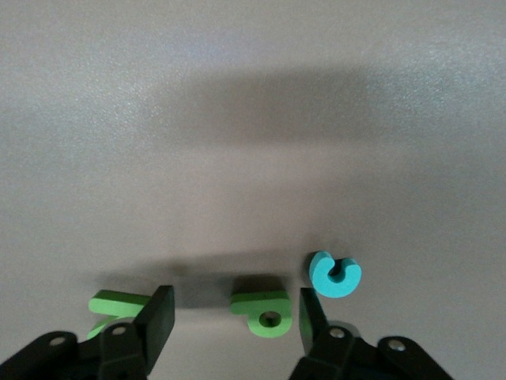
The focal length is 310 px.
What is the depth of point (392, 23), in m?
0.132
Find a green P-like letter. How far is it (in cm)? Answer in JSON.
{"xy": [267, 309], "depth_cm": 15.9}
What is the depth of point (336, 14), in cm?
13.0
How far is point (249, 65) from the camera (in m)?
0.135
